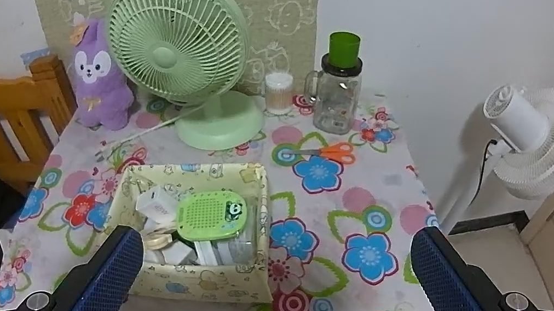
farthest of the pale yellow fabric box and the green perforated gadget: the green perforated gadget
width (the green perforated gadget): 9.1 cm
the white floor fan at column 541, row 127 ↔ the green desk fan at column 176, row 31 distance: 76.4 cm
d(the green perforated gadget at column 216, row 213, the pale yellow fabric box at column 225, row 282): 9.9 cm
